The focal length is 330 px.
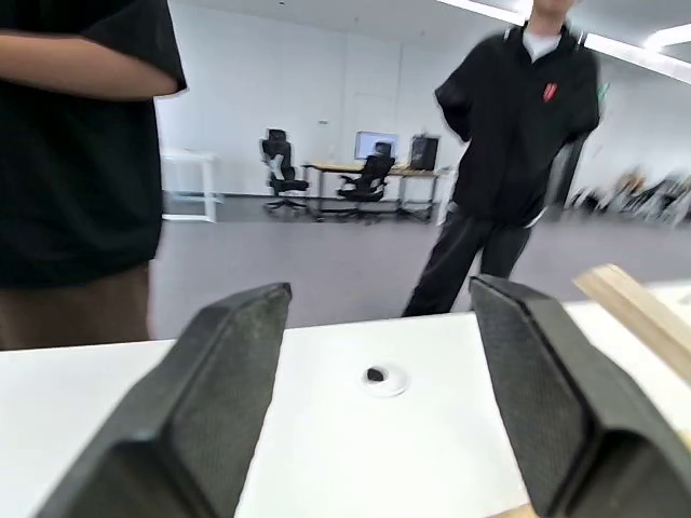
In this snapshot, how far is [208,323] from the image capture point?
67 mm

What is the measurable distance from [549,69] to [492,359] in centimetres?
126.2

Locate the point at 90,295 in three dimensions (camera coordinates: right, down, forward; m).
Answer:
(-0.451, 0.033, 0.551)

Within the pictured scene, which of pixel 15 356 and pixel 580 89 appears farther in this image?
pixel 580 89

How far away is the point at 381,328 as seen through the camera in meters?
0.503

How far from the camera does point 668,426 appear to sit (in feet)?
0.157

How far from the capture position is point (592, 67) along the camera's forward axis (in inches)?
39.88

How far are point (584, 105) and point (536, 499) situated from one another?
132.4cm

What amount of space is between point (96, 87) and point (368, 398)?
52.2cm

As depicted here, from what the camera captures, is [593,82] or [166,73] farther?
[593,82]

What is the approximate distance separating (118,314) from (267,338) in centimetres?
66.1

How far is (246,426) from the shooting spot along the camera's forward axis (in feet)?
0.238

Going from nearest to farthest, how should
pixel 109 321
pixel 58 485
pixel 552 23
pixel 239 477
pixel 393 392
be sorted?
pixel 58 485 → pixel 239 477 → pixel 393 392 → pixel 109 321 → pixel 552 23

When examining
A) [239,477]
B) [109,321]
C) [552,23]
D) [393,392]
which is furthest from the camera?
[552,23]

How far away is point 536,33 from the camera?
3.213 feet

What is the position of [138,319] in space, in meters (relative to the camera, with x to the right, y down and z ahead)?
(-0.429, 0.086, 0.640)

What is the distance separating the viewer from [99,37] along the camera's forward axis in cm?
40.2

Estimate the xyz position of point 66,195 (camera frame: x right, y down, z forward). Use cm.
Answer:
(-41.9, -11.5, 46.8)

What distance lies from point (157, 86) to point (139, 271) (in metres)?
0.323

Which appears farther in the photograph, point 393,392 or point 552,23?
point 552,23

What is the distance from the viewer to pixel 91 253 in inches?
20.16

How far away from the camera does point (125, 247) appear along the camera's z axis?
1.802 feet

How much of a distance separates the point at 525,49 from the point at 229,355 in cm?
129.8
